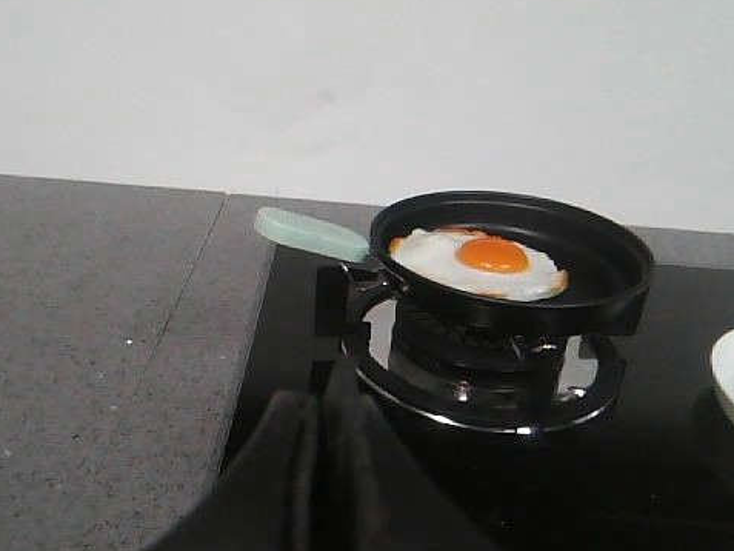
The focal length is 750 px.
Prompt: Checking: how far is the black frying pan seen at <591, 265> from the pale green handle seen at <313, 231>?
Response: 8.0 in

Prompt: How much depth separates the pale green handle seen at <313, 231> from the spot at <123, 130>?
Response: 12.6 in

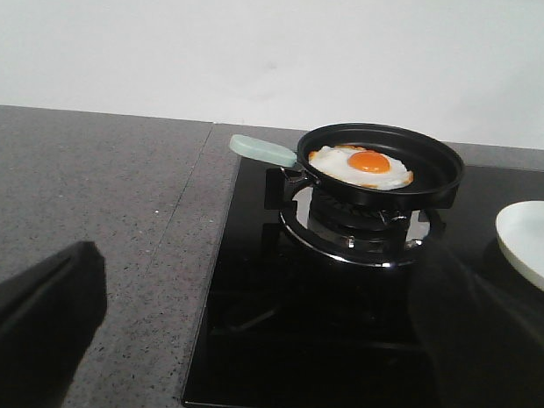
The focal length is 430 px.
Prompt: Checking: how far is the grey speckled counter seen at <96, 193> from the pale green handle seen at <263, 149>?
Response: 9.3 in

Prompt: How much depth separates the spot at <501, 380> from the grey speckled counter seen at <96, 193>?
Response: 16.9 in

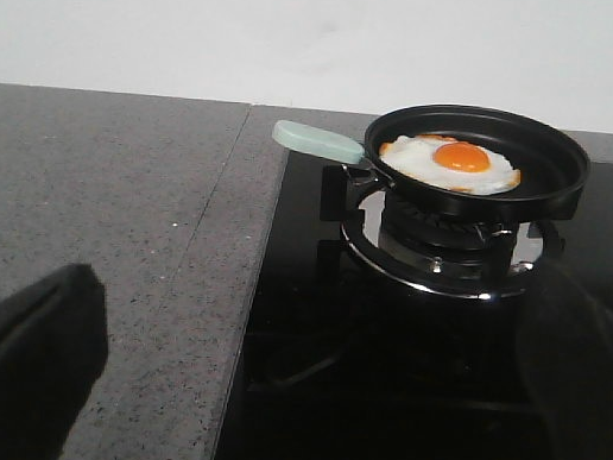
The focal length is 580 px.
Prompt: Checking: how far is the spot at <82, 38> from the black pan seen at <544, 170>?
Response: 21.5 in

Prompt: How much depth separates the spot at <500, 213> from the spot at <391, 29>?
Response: 11.4 in

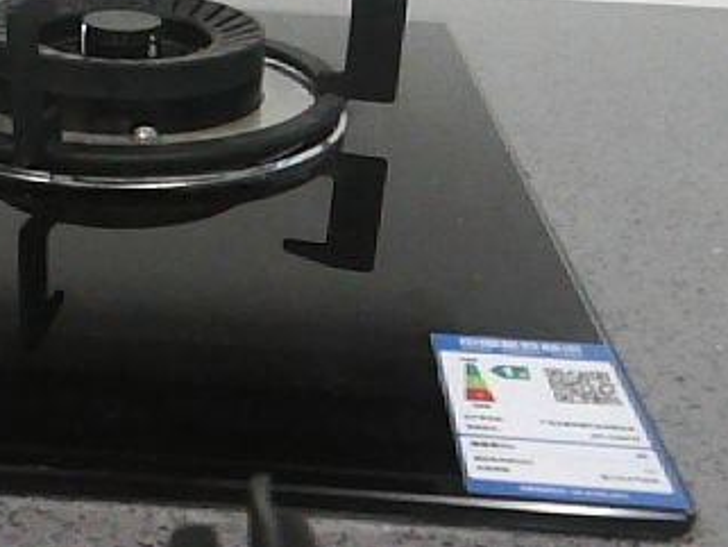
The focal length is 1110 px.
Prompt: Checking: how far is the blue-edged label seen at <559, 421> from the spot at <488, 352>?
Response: 1.2 in

